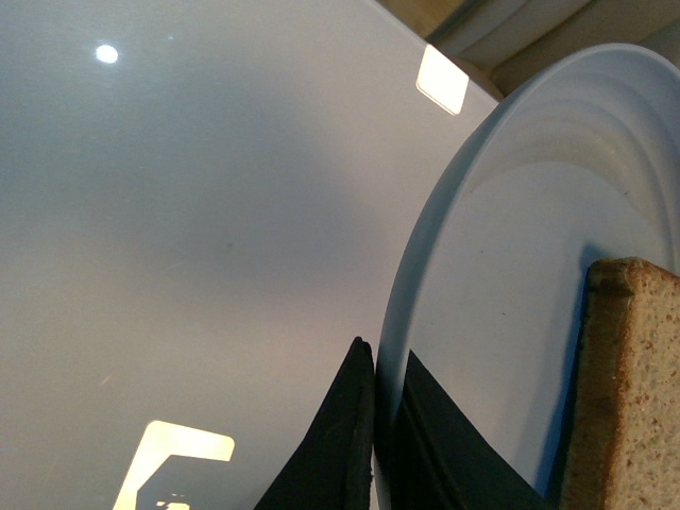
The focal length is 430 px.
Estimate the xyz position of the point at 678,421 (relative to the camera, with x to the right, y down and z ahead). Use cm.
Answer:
(11.6, 5.5, 14.5)

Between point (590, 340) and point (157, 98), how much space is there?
0.36m

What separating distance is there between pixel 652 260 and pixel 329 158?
0.32 metres

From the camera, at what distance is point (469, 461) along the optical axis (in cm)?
6.5

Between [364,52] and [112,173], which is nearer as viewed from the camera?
[112,173]

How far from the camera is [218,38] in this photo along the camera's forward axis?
0.39 metres

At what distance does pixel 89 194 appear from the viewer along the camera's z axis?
31.5 cm

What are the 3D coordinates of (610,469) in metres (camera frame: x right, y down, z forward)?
(0.083, 0.064, 0.129)

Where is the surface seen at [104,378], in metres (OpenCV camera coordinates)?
(-0.169, 0.085, 0.303)

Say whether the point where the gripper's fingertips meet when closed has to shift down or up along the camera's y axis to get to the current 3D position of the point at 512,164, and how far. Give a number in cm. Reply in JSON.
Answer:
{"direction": "up", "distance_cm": 5.1}

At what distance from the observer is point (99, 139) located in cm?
32.6

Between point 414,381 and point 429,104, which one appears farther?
point 429,104

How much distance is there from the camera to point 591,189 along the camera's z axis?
15.8 cm

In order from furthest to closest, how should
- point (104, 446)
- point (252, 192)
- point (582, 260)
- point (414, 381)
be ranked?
point (252, 192) → point (104, 446) → point (582, 260) → point (414, 381)

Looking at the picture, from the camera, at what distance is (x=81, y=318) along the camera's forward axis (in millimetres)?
301

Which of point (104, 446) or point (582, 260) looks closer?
point (582, 260)

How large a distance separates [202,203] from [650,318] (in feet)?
1.05

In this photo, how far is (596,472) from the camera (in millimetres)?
133

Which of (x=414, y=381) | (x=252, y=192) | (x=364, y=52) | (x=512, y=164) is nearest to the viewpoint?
(x=414, y=381)

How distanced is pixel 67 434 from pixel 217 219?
0.19 m

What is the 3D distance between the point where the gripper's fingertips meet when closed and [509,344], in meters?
0.05

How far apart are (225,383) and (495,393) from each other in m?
0.27

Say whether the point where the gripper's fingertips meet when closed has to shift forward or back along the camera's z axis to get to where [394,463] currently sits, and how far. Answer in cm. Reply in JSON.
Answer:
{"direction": "back", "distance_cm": 2.1}

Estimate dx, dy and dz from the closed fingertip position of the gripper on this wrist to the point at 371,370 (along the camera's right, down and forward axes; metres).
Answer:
(-0.003, 0.000, -0.017)

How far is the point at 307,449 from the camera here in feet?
0.22

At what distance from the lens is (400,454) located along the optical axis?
7.8cm

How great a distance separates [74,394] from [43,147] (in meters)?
0.18
